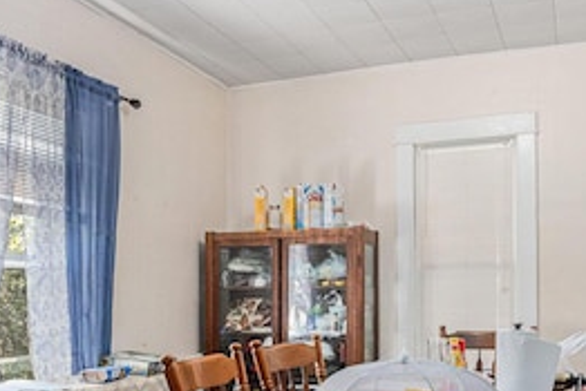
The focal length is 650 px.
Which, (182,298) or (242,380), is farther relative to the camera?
(182,298)

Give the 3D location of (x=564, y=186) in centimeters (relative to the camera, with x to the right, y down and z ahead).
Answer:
(170, -4, 404)

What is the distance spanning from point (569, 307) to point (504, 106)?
1.35m

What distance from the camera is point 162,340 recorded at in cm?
401

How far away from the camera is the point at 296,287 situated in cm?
421

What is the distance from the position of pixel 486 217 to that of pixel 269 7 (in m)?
1.87

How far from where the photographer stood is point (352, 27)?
157 inches

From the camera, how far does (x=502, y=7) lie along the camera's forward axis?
368 cm

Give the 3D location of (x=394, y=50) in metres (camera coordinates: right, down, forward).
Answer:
(0.66, -0.89, 4.32)

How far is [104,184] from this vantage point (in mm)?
3576

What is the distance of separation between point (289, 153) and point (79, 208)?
177 cm

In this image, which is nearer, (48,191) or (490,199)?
(48,191)

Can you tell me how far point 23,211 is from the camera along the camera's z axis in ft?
10.4

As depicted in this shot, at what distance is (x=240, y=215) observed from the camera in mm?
4828

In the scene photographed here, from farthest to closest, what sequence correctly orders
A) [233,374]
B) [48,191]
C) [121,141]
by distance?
[121,141] → [48,191] → [233,374]

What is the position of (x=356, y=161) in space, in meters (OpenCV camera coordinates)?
(0.45, -0.21, 4.58)

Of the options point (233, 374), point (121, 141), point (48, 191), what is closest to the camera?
point (233, 374)

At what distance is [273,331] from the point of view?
4128mm

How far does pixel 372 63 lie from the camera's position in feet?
15.0

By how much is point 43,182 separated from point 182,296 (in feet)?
4.36

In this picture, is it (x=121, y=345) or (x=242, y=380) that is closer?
(x=242, y=380)

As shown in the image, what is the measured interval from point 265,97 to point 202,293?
1498 mm

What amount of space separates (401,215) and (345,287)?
0.65m
